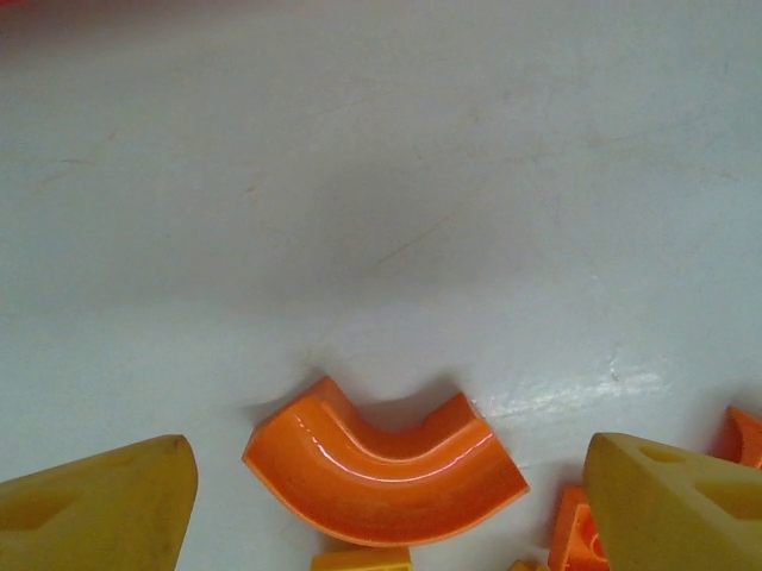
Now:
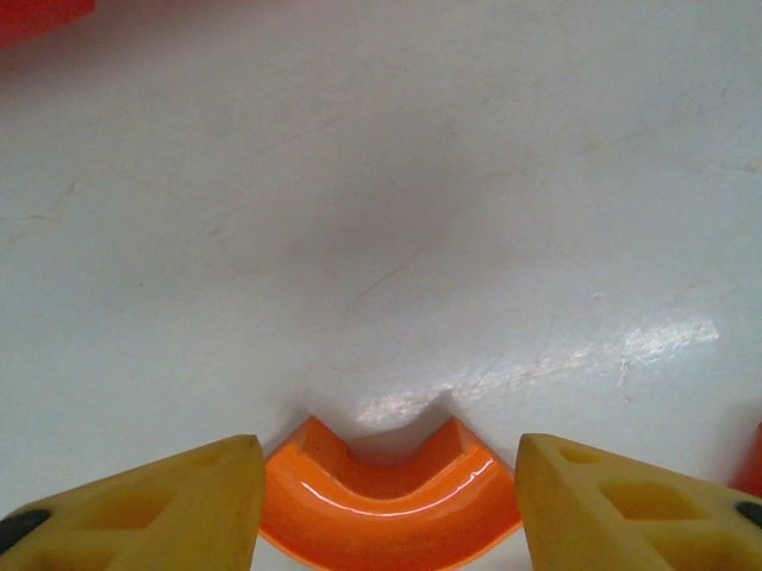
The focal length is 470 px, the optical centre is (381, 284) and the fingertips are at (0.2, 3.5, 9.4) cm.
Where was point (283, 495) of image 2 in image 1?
[294, 450]
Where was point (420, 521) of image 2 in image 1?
[425, 485]
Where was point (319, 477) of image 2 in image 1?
[332, 432]
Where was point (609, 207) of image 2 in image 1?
[607, 198]
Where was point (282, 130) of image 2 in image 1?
[324, 100]
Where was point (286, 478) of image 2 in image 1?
[298, 433]
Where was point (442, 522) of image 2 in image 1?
[444, 488]
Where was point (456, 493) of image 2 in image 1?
[458, 461]
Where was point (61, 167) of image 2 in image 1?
[104, 115]
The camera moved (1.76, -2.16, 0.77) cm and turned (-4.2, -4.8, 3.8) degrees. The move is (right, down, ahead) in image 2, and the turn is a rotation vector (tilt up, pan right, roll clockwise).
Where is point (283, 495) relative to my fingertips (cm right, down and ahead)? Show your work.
Same point in image 1: (294, 450)
Lens distortion: small
Without the rotation = (294, 450) rotated by (4.2, 4.8, -3.8) degrees = (345, 415)
Disparity in y = 415 - 495 = -80 px
Pixels from centre = 415 - 284 = 131 px
Depth = (focal length * move down - pixels from centre * move ahead) / disparity = (470 * (-2.16) - 131 * 0.77) / (-80) = (-1015.2 - 100.87) / (-80) = -1116.07 / (-80) = 14.0 cm
Right of the camera = (x - centre x) * depth / focal length = (283 - 381) * 14.0 / 470 = -2.9 cm
Down from the camera = (y - centre y) * depth / focal length = (495 - 284) * 14.0 / 470 = 6.3 cm
From the fingertips = (right, down, depth) - fingertips = (-2.9, 6.3, 14.0) - (0.2, 3.5, 9.4) = (-3.1, 2.8, 4.6) cm
Between the fingers? no
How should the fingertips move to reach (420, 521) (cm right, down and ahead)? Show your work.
Same point in image 1: (425, 485)
Lens distortion: small
Without the rotation = (425, 485) rotated by (4.2, 4.8, -3.8) degrees = (475, 443)
Disparity in y = 443 - 521 = -78 px
Pixels from centre = 443 - 284 = 159 px
Depth = (focal length * move down - pixels from centre * move ahead) / disparity = (470 * (-2.16) - 159 * 0.77) / (-78) = (-1015.2 - 122.43) / (-78) = -1137.63 / (-78) = 14.6 cm
Right of the camera = (x - centre x) * depth / focal length = (420 - 381) * 14.6 / 470 = 1.2 cm
Down from the camera = (y - centre y) * depth / focal length = (521 - 284) * 14.6 / 470 = 7.4 cm
From the fingertips = (right, down, depth) - fingertips = (1.2, 7.4, 14.6) - (0.2, 3.5, 9.4) = (1.0, 3.9, 5.2) cm
Between the fingers? no
